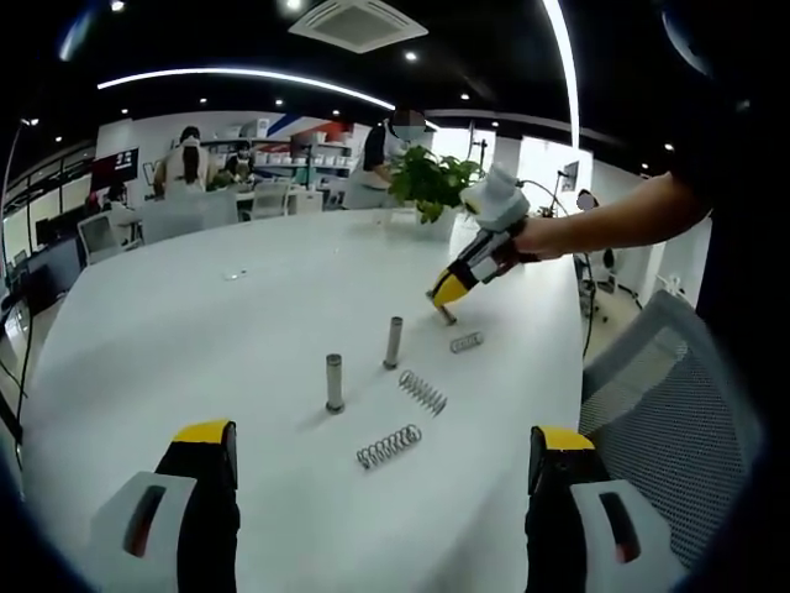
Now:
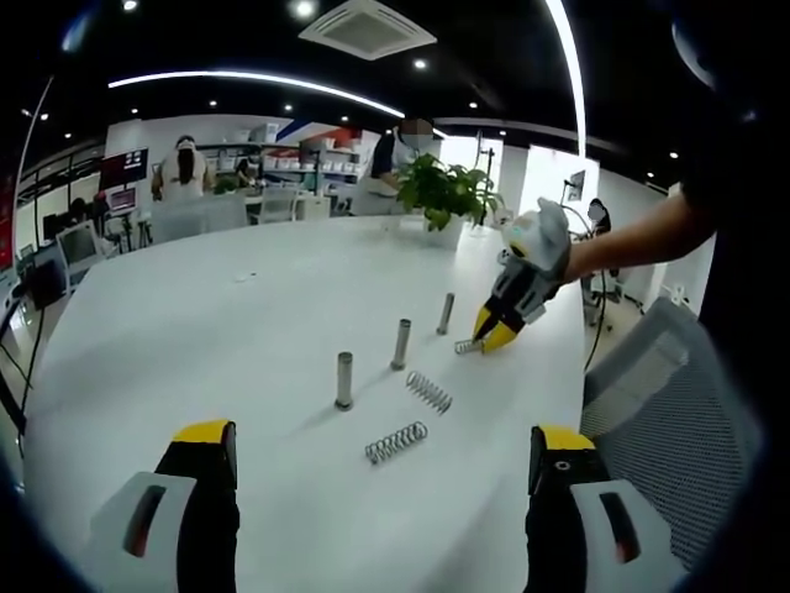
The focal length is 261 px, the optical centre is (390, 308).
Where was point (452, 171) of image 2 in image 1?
[444, 162]
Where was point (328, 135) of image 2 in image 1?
[320, 129]
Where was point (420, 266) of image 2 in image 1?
[413, 259]
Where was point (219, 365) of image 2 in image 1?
[208, 368]
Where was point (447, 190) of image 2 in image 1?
[439, 182]
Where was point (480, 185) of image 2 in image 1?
[473, 177]
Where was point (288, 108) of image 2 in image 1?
[279, 102]
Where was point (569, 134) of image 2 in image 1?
[563, 125]
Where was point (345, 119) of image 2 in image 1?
[336, 112]
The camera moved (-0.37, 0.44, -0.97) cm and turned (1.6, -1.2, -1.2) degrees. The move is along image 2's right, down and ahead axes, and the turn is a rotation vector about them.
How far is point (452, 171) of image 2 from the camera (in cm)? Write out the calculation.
In image 1: (444, 162)
Lens distortion: too large to triangulate
Depth: about 80.7 cm
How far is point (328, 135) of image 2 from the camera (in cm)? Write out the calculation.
In image 1: (320, 129)
Lens distortion: too large to triangulate
Depth: about 459.4 cm
